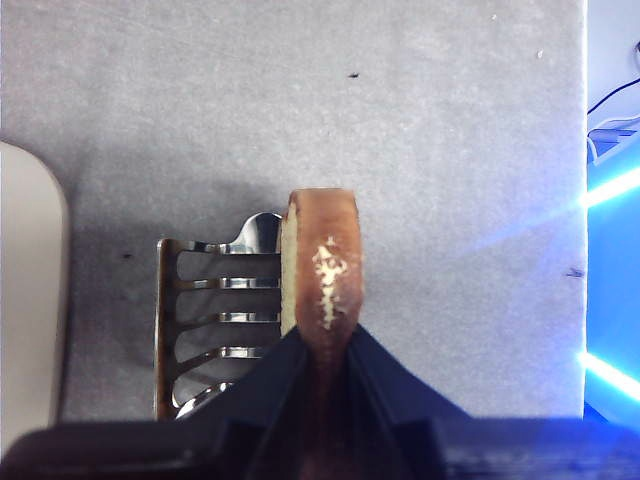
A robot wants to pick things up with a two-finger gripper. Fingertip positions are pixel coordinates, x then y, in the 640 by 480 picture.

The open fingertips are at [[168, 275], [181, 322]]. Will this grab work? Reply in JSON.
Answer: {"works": false, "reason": "too_narrow"}

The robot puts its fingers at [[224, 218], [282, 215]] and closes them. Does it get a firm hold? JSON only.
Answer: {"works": false, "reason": "misses"}

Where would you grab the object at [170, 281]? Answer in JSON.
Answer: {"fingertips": [[148, 319], [200, 315]]}

